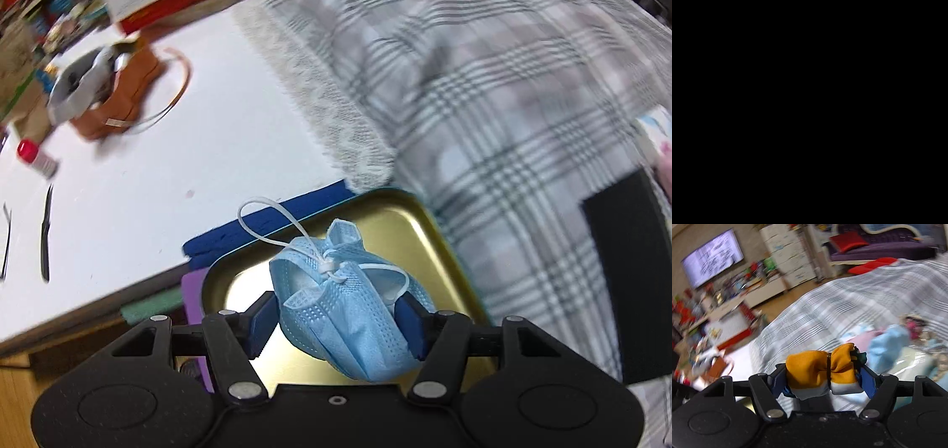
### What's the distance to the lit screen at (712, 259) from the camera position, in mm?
about 2352 mm

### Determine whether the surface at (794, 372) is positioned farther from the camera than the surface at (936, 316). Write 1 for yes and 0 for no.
0

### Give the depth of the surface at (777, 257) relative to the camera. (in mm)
about 2444 mm

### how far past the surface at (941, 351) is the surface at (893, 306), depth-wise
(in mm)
about 200 mm

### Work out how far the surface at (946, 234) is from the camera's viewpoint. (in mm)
about 464 mm

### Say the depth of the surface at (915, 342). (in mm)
about 259 mm

